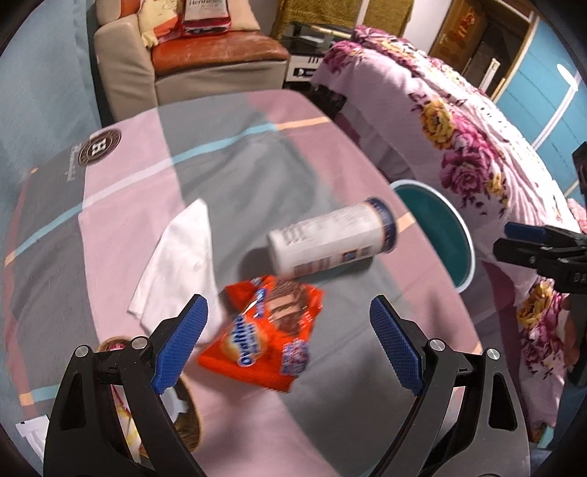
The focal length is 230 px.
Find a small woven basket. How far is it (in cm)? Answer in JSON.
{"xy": [187, 410], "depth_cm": 10.8}
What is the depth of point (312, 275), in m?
0.203
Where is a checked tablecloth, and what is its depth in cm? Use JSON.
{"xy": [121, 205], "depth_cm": 20.0}
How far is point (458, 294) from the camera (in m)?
0.223
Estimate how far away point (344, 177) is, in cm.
27.0
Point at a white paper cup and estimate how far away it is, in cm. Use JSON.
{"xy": [332, 240], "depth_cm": 17.3}
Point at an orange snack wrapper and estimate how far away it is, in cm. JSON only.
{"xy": [262, 332], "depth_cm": 13.1}
